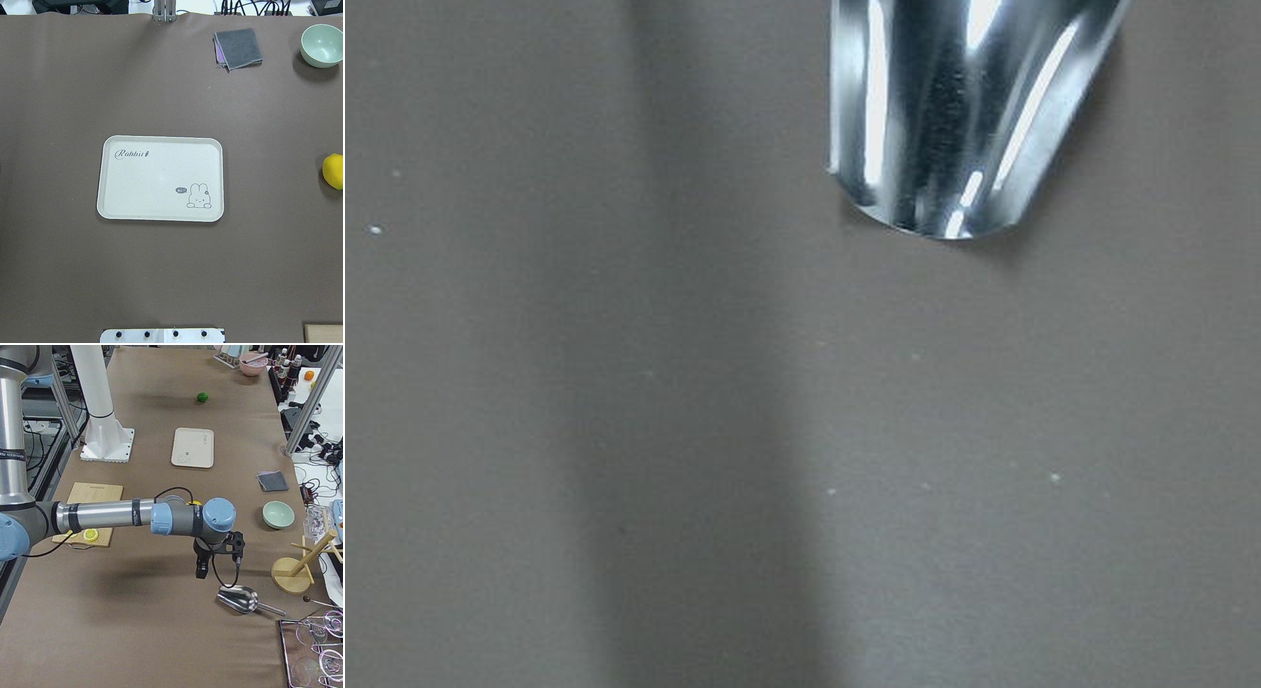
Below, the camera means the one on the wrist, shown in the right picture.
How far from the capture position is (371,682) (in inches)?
14.32

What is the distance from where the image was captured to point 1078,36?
31.1 centimetres

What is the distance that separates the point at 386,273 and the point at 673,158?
4.78 inches

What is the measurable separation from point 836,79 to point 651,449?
6.18 inches

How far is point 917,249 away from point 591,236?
4.87 inches

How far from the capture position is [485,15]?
334 mm

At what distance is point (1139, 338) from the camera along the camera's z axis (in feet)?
1.063

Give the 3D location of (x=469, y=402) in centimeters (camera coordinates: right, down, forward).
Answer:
(-12.9, 2.2, 34.9)

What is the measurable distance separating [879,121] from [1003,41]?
52 millimetres

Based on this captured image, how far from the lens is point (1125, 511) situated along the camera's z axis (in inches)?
13.01

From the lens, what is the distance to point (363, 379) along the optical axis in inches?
13.85

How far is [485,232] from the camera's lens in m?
0.342

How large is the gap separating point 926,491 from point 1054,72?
16.3cm

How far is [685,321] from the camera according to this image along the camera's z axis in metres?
0.338

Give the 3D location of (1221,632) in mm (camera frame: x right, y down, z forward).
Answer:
(159, 109, 332)

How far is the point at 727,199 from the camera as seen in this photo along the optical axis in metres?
0.332

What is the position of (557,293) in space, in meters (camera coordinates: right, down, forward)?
(-0.094, -0.020, 0.341)

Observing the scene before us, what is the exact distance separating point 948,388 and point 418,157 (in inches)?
8.72
